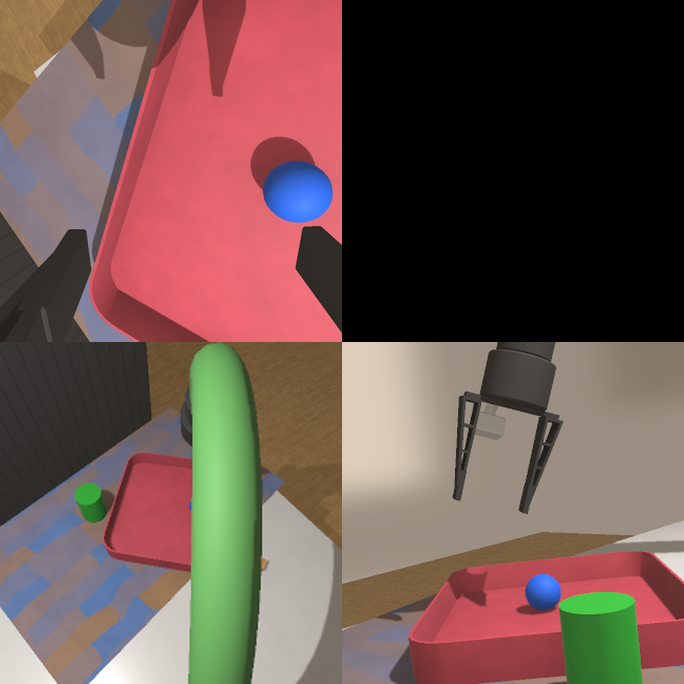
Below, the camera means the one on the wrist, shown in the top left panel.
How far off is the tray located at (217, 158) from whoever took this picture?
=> ~8.4 in
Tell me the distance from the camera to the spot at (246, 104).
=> ~7.8 in
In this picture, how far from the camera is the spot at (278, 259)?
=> ~8.6 in
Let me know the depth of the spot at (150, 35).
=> ~8.3 in
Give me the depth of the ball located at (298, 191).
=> ~6.4 in
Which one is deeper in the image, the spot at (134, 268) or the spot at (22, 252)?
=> the spot at (22, 252)
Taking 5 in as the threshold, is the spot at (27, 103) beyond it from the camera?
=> yes
